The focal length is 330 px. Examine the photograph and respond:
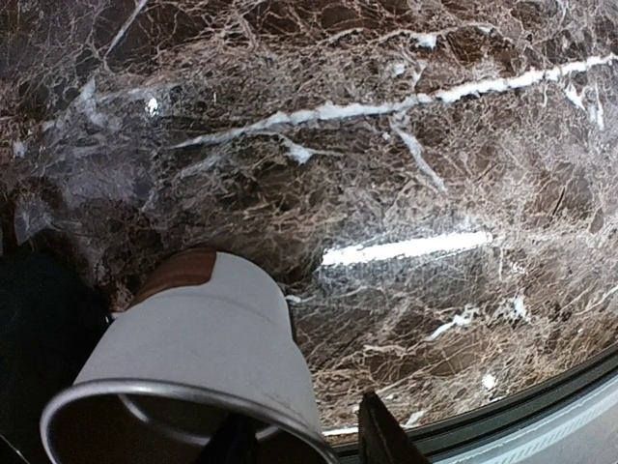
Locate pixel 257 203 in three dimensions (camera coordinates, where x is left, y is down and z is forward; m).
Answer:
(0.017, -0.011, 0.126)

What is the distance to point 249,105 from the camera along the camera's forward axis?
11.4 cm

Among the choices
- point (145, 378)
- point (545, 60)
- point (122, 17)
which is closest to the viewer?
point (145, 378)

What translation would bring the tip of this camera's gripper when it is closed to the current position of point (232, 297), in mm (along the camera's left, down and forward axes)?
(23, -35, 5)

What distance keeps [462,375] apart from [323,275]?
0.115 m

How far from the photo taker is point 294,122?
11.8cm

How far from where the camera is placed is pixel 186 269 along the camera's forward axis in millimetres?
109

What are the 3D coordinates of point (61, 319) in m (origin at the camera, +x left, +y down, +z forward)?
(0.097, 0.035, 0.107)

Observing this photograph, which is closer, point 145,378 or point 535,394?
point 145,378

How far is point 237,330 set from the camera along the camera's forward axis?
0.080m

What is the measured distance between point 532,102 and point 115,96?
0.184 metres

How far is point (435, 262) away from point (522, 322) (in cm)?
8.6

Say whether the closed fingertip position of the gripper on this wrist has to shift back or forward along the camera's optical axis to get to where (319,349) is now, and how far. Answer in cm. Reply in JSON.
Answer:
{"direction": "forward", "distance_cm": 5.9}

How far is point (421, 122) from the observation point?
123 millimetres

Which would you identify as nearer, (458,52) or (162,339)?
(162,339)

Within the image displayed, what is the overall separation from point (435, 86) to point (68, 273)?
0.581 feet

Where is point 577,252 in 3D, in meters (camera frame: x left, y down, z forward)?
(-0.172, 0.012, 0.156)

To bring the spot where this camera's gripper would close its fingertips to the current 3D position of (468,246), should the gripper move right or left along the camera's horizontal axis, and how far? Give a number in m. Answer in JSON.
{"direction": "right", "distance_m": 0.077}

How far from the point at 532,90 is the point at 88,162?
201 millimetres

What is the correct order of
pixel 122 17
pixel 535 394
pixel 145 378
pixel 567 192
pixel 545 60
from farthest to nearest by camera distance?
pixel 535 394
pixel 567 192
pixel 545 60
pixel 122 17
pixel 145 378

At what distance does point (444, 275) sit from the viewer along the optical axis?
0.146 m

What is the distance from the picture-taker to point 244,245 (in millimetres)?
131

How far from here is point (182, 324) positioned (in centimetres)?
7.5

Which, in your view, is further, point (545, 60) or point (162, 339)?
point (545, 60)

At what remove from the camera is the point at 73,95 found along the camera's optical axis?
0.103 m

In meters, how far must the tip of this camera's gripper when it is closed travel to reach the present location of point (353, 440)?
0.117

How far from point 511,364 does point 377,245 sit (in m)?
0.140
